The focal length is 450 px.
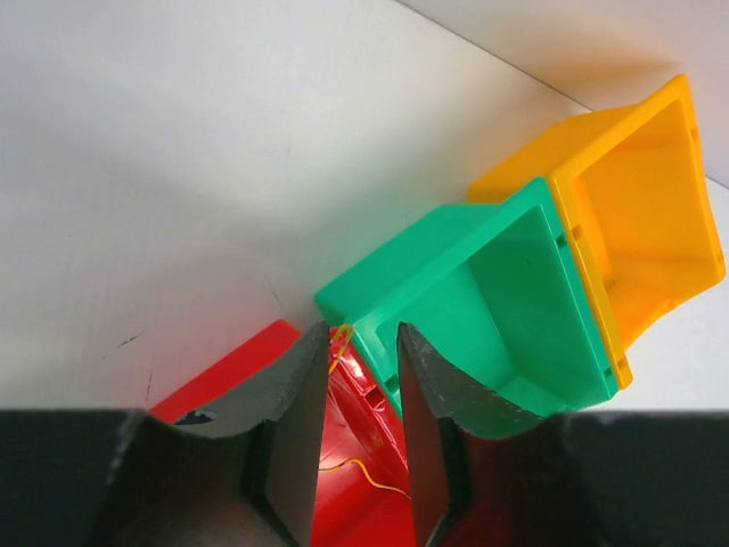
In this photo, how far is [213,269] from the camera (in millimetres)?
225

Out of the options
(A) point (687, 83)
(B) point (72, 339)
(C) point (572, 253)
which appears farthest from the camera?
(A) point (687, 83)

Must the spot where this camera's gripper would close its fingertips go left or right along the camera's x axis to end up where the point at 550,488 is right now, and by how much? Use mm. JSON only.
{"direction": "right", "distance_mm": 16}

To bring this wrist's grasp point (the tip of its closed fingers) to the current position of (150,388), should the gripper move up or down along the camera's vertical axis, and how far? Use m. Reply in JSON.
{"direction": "down", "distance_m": 0.035}

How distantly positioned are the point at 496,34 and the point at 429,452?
26.7 centimetres

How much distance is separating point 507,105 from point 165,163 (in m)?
0.214

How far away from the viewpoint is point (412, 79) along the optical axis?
0.260 m

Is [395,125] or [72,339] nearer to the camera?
[72,339]

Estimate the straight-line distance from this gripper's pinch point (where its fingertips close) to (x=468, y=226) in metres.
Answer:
0.089

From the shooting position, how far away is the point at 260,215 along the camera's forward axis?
23.2 centimetres

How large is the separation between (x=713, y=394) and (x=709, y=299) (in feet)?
0.366

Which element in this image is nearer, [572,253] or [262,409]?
[262,409]

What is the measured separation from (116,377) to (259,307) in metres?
0.074

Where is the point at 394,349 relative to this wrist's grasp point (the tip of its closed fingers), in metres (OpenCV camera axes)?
(0.015, 0.011, 0.040)

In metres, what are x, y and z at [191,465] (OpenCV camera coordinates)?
(-0.017, 0.018, 0.044)

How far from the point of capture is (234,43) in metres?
0.217

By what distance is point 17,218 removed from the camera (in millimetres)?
189

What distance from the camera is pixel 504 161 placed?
0.296 metres

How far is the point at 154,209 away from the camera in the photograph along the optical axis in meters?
0.211

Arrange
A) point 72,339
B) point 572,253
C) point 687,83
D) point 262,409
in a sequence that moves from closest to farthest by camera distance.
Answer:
point 262,409, point 72,339, point 572,253, point 687,83

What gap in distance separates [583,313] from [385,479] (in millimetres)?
155

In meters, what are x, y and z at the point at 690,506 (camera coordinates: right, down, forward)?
(0.022, 0.015, 0.029)

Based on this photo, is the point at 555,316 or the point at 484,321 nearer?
the point at 555,316

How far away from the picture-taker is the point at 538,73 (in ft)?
0.959

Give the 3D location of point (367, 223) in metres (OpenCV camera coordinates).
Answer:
(0.003, -0.033, 0.259)

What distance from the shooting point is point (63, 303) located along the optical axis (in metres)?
0.200

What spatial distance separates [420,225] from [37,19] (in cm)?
20.0
